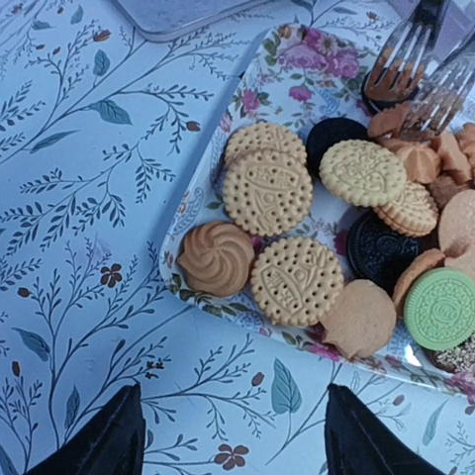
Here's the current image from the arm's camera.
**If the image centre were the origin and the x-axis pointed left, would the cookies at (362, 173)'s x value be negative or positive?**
negative

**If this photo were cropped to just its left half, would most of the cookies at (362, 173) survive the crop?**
no

